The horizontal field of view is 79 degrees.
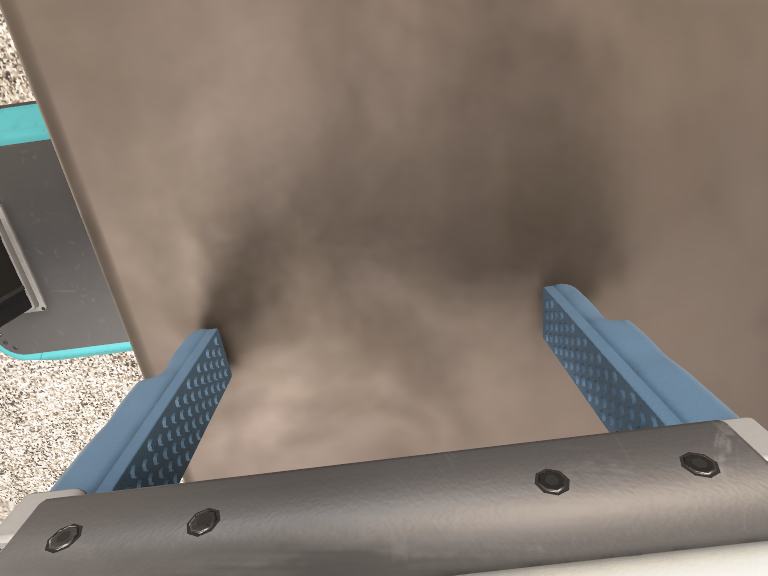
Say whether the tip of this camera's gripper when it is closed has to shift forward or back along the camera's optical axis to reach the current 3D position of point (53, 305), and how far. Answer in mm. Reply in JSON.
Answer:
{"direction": "forward", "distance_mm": 624}

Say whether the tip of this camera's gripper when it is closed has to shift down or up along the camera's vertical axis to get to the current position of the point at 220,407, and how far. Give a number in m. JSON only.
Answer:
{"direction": "down", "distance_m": 0.030}

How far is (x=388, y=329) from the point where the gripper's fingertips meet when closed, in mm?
4

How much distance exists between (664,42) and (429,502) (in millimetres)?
142

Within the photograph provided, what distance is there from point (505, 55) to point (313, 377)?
4.87 inches

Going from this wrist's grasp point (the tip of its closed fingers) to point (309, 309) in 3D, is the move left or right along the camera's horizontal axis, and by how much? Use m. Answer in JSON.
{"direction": "left", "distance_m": 0.026}

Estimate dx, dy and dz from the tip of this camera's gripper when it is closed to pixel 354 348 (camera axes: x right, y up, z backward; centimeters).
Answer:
(-1.0, -0.6, -0.7)

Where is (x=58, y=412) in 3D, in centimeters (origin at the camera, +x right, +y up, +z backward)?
(-83.2, -31.8, -119.4)

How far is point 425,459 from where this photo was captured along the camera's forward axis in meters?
0.073

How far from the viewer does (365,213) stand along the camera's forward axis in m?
0.151

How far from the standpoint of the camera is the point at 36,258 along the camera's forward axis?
2.476 ft

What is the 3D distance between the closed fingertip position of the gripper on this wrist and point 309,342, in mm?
27

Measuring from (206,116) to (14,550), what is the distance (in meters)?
0.113

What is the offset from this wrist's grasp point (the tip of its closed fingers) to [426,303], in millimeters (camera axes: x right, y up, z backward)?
(15, 10, 0)

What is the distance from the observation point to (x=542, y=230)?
0.154m

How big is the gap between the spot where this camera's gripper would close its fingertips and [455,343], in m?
0.028

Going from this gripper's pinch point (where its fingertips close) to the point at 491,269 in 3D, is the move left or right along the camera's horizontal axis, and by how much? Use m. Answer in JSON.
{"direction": "right", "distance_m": 0.037}

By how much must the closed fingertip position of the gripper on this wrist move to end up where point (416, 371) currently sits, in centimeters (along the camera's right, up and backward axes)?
(1.3, -1.6, -1.1)

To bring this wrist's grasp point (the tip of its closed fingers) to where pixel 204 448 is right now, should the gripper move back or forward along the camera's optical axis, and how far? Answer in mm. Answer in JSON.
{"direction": "forward", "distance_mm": 23}

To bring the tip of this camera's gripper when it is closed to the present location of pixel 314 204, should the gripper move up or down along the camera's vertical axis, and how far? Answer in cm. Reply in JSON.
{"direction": "up", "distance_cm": 4.2}
